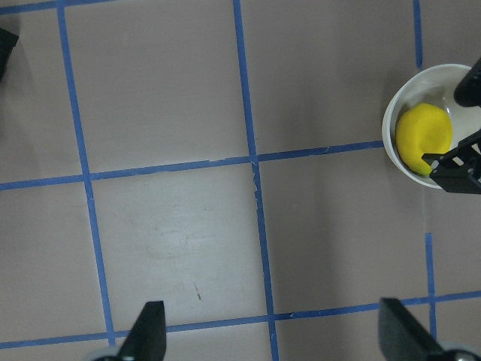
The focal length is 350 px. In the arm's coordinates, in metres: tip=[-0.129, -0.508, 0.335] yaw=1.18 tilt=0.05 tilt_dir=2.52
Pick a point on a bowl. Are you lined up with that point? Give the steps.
Bowl: at (388, 143)
Spot straight below the gripper: (250, 207)
Gap right in the image ≈ 0.176 m
Gap up in the image ≈ 0.085 m
Image right, in the arm's axes = (cos(yaw), sin(yaw)) = (cos(1.18), sin(1.18)) = (0.381, 0.925)
Image up, in the arm's axes = (-sin(yaw), cos(yaw)) = (-0.925, 0.381)
Move = gap right × image right + gap up × image up = 0.176 × (0.381, 0.925) + 0.085 × (-0.925, 0.381) = (-0.012, 0.195) m
Goal = tip + move = (-0.129, -0.508) + (-0.012, 0.195) = (-0.141, -0.313) m
Length of the move = √((-0.012)² + 0.195²) = 0.195 m
Lined up (within 0.02 m)? 0.195 ≥ 0.02, so no
